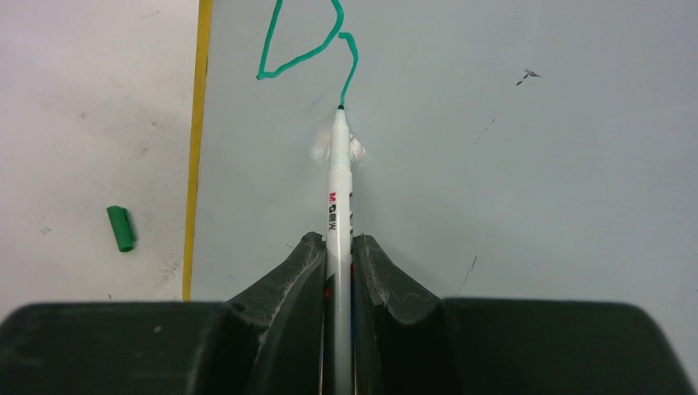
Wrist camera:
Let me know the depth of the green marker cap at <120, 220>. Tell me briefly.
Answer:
The green marker cap at <120, 220> appears at a camera distance of 30.0 centimeters.
